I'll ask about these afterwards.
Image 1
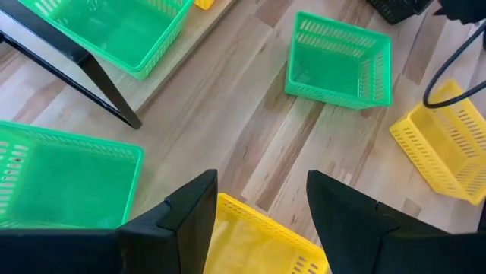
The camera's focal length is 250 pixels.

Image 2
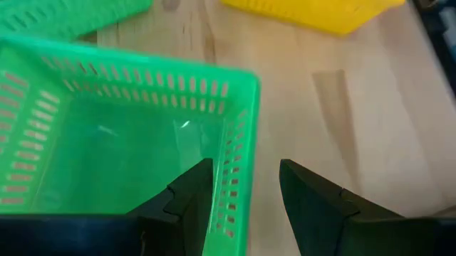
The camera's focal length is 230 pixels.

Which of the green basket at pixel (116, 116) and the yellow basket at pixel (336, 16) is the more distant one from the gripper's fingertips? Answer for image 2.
the yellow basket
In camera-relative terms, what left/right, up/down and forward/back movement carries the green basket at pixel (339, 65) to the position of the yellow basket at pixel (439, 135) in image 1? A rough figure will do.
right by 17cm / down by 11cm / forward by 1cm
